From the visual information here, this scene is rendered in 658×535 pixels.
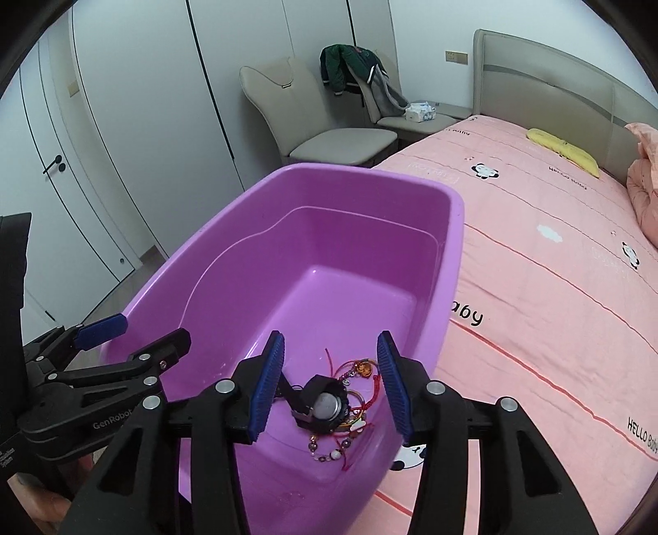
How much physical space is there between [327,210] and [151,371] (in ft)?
1.010

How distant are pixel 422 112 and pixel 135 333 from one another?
1.394 m

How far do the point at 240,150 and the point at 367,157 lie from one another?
630mm

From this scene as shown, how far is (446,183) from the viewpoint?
58.8cm

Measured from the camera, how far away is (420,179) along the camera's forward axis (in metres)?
0.265

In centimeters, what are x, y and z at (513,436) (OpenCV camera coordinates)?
(5.7, 4.8, 5.2)

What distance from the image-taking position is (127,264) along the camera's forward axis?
4.262 ft

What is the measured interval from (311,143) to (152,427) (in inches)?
45.81

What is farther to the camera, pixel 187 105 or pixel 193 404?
pixel 187 105

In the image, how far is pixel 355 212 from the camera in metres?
0.335

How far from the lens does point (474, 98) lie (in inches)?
42.74

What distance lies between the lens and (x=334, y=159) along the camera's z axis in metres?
0.862

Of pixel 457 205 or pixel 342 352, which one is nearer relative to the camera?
pixel 457 205

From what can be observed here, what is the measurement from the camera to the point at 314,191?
0.342 m

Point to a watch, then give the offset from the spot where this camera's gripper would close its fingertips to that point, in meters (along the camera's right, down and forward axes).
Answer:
(324, 405), offset (-0.008, 0.097, 0.118)

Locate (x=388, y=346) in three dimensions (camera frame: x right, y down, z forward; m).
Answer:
(0.026, 0.030, 0.110)

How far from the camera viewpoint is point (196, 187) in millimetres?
988

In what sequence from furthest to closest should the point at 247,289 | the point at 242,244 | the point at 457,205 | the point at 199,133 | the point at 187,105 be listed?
1. the point at 199,133
2. the point at 187,105
3. the point at 247,289
4. the point at 242,244
5. the point at 457,205
